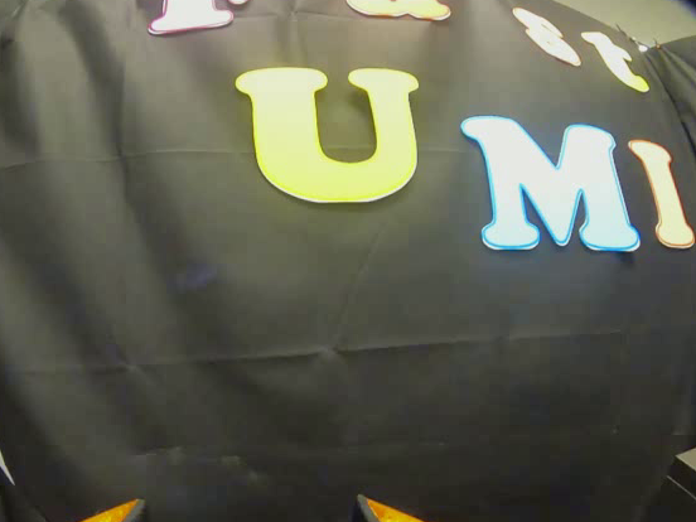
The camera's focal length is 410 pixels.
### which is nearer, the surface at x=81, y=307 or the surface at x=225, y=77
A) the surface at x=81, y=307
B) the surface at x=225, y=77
A

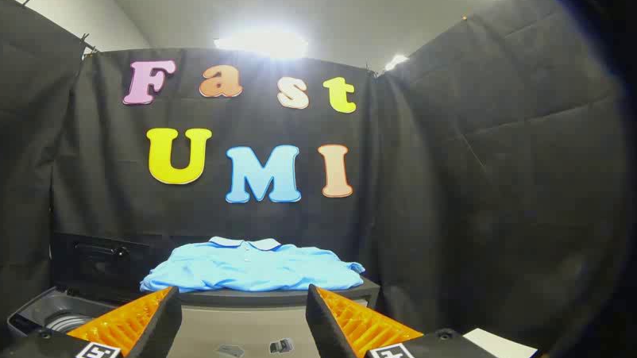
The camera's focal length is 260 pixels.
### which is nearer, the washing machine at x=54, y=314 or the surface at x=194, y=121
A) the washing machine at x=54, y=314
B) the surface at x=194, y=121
A

